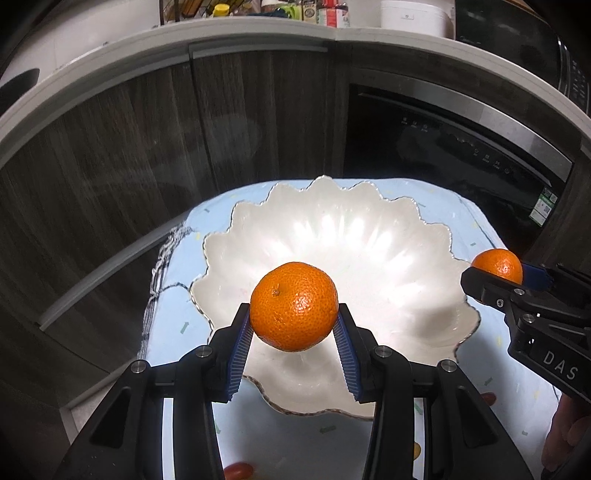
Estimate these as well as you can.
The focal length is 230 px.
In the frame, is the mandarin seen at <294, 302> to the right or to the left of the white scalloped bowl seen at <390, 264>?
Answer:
left
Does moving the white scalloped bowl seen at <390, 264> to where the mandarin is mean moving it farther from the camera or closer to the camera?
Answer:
closer
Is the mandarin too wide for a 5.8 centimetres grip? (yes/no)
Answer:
no
